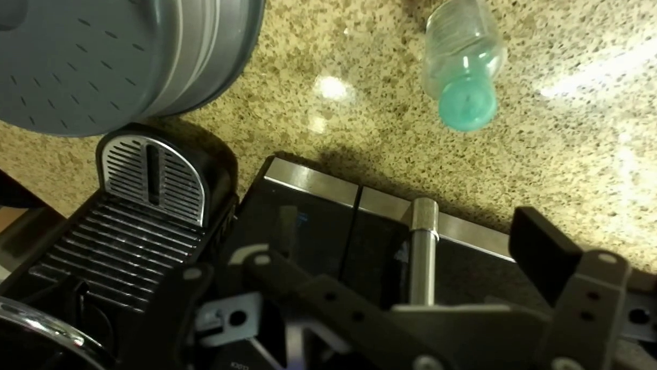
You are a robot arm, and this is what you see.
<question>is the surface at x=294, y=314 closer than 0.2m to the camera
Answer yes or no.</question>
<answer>yes</answer>
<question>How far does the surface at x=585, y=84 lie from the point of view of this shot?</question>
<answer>0.252m</answer>
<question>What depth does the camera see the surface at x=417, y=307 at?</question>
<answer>0.098m</answer>
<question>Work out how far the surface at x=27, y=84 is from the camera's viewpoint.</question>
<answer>0.245m</answer>
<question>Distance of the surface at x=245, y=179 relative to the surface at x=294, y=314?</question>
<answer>0.290m</answer>
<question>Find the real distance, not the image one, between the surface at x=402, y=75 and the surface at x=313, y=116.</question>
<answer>0.077m</answer>
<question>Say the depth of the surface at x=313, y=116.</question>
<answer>0.311m</answer>
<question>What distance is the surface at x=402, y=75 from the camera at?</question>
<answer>0.275m</answer>
